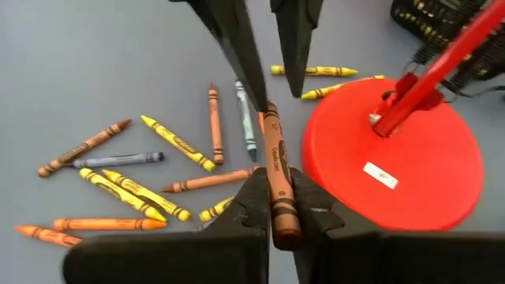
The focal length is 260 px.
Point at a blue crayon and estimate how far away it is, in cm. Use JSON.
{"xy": [147, 157], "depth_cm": 23.5}
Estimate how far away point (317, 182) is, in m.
0.21
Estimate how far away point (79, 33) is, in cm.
30.9
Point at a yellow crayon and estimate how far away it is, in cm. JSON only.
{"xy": [163, 132], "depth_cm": 24.4}
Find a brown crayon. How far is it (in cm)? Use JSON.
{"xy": [46, 170], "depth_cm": 23.0}
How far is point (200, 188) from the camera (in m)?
0.23
